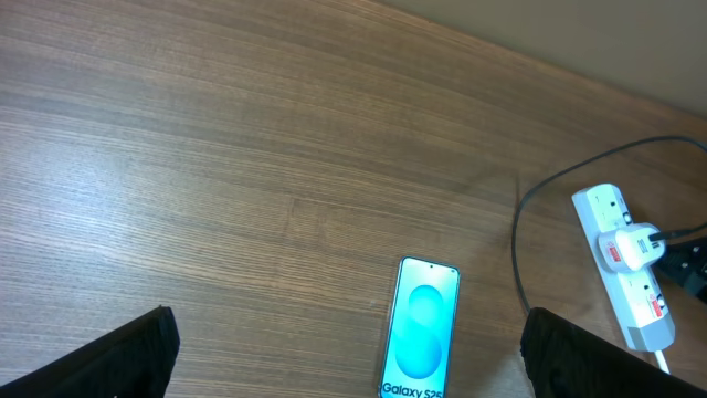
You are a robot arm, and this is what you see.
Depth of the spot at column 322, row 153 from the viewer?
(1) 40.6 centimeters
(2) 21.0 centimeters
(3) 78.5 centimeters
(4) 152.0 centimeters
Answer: 1
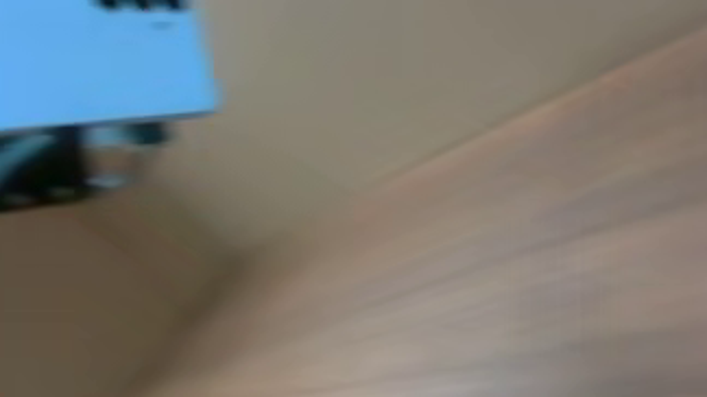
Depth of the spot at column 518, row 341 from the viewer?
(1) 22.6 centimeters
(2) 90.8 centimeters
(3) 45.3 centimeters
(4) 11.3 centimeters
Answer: 3
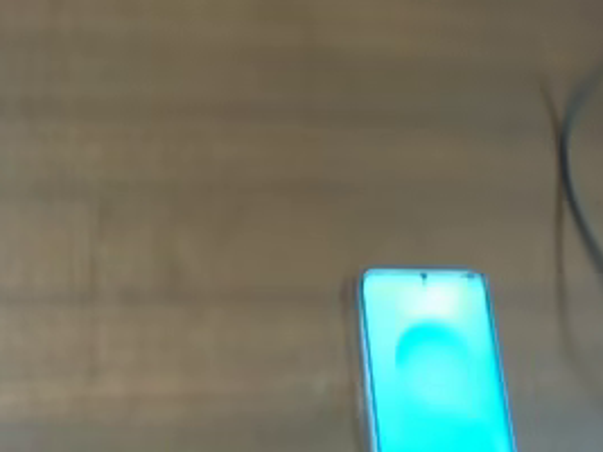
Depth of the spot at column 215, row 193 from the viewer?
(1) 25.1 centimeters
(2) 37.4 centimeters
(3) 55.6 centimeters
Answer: 2
